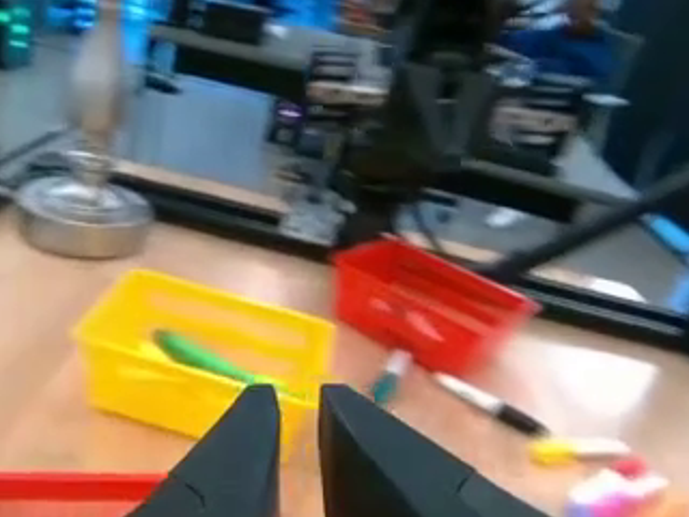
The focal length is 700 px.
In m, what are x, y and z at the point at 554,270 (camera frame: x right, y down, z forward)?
(0.240, 0.015, 0.870)

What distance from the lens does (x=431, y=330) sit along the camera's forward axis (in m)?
0.594

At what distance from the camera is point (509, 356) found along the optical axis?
0.666 meters

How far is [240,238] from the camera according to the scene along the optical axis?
0.749 meters

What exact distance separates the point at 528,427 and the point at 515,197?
568 mm

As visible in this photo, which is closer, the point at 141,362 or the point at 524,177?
the point at 141,362

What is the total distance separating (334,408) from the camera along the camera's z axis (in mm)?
95

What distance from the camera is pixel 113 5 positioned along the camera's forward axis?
1.917 feet

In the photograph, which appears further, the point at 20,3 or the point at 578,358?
the point at 20,3

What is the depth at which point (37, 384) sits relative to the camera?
432mm

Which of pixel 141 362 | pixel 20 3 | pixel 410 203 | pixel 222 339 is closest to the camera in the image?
pixel 141 362

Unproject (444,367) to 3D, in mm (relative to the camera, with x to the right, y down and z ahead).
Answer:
(79, 91, 595)

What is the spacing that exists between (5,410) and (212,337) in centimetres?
16.0

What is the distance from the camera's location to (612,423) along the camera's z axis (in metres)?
0.603

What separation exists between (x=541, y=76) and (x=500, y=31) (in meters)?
0.043

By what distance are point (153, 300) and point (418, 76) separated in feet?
0.790

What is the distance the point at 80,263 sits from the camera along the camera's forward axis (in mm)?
602
